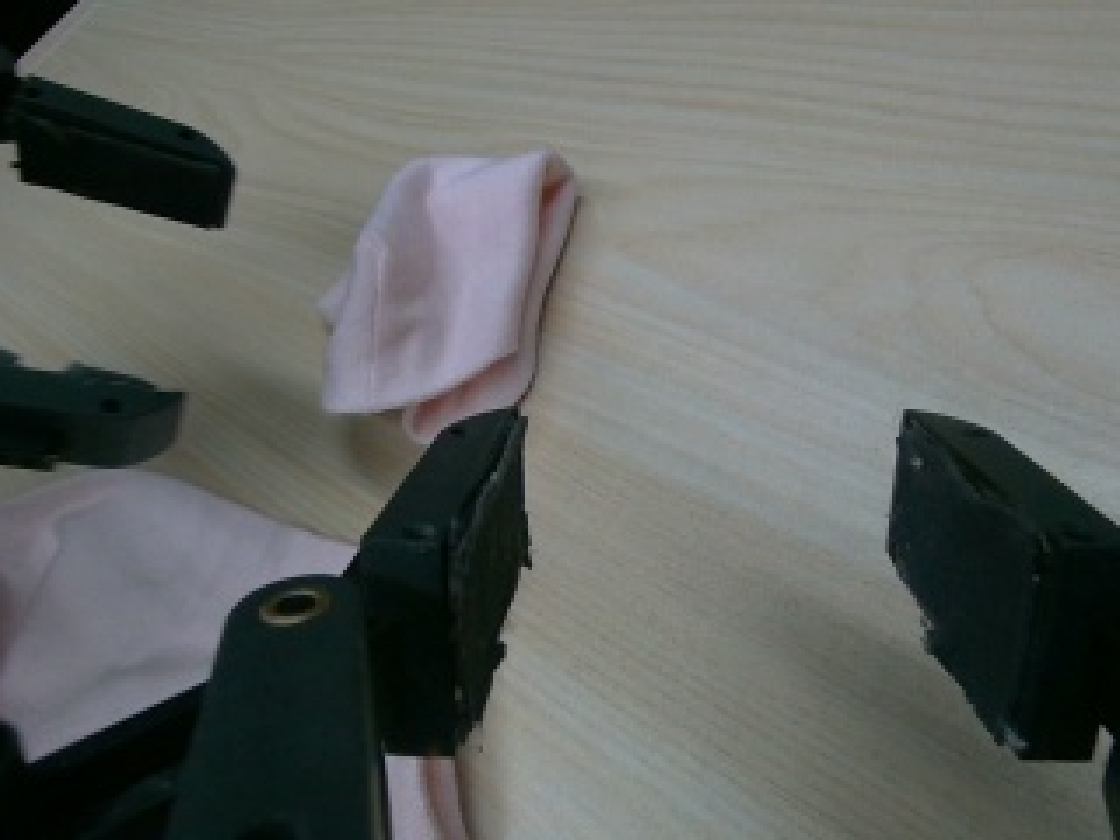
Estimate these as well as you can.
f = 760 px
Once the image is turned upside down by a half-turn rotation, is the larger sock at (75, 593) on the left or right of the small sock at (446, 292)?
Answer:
Right
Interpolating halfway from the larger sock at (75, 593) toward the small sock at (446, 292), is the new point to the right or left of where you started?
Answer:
Right
